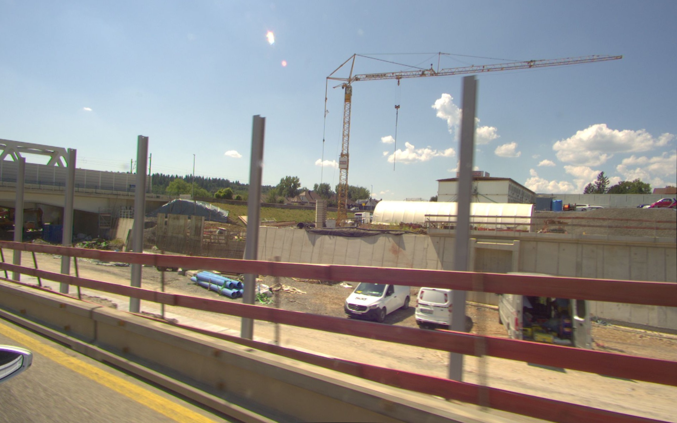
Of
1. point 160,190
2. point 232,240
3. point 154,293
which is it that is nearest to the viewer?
point 154,293

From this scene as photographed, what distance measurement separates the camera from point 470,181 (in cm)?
587

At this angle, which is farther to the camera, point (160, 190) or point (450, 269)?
point (160, 190)

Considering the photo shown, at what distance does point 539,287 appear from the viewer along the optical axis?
14.4m

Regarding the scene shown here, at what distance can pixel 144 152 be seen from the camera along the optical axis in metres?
11.2

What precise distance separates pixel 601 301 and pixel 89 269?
120ft

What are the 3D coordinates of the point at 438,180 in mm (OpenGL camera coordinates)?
(22312, 8098, -77582)

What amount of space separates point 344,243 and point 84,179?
6116 cm

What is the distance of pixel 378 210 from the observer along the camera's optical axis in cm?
6510

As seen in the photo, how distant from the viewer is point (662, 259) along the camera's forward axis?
67.4 feet

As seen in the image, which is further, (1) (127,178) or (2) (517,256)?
(1) (127,178)

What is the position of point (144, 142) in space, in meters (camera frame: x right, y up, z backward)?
(-6.26, 2.35, -11.15)

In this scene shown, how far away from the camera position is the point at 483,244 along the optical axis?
24.9m

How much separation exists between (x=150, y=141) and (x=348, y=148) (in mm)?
41070

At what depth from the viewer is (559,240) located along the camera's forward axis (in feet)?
76.7

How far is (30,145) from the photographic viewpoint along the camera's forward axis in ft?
203

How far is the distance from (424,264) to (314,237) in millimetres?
11118

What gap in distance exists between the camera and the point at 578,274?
73.5ft

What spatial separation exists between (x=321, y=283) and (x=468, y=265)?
23994 millimetres

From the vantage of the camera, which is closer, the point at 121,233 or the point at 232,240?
the point at 232,240

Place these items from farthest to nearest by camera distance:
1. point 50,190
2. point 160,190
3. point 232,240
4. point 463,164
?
1. point 160,190
2. point 50,190
3. point 232,240
4. point 463,164

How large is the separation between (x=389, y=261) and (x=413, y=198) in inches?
2010

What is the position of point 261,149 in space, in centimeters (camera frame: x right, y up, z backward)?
(-194, 165, -863)
